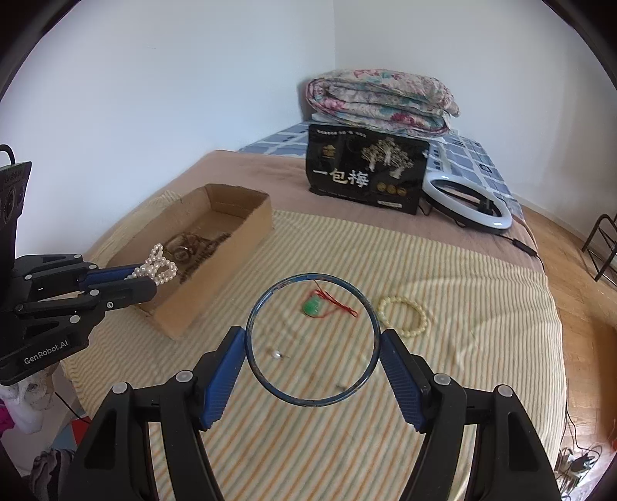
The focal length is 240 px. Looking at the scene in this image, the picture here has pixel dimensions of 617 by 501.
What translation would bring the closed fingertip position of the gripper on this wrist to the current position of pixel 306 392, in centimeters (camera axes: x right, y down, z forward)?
(-0.5, 8.9, 8.8)

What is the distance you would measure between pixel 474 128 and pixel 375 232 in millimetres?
1420

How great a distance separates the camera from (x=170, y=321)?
232 mm

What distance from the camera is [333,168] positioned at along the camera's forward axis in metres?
0.437

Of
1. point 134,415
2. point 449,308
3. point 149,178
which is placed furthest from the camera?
point 149,178

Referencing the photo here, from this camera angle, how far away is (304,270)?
0.331 metres

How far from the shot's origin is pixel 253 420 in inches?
7.71

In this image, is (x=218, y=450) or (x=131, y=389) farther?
(x=218, y=450)

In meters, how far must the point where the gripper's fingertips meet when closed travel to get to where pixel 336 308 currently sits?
0.160

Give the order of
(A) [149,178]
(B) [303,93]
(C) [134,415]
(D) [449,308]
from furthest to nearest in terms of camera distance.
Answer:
(B) [303,93], (A) [149,178], (D) [449,308], (C) [134,415]

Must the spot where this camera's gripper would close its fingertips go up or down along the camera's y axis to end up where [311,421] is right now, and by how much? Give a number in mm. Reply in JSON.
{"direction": "down", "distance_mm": 112}

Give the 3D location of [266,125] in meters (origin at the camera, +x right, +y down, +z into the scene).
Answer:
(-0.193, -0.622, 0.887)

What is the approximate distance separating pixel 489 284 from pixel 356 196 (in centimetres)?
29.7

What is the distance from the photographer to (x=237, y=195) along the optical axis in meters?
0.396

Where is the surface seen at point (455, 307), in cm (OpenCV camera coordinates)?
(19.4, 5.3, 27.3)

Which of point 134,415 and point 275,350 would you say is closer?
point 134,415

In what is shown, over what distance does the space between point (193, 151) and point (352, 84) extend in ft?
2.582

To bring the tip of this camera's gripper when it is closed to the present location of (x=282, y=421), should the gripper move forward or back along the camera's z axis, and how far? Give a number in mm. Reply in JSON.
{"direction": "forward", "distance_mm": 67}

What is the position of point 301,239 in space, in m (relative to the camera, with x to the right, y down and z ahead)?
(-0.014, -0.046, 0.377)

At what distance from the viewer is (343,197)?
1.543ft

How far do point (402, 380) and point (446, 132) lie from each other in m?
1.199

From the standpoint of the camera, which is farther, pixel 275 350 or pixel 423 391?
pixel 275 350

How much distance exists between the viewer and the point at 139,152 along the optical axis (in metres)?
0.459

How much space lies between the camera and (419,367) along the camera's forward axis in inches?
3.19

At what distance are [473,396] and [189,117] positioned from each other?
832 millimetres

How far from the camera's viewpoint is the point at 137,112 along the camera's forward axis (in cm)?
39.1

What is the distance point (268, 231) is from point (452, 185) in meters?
0.493
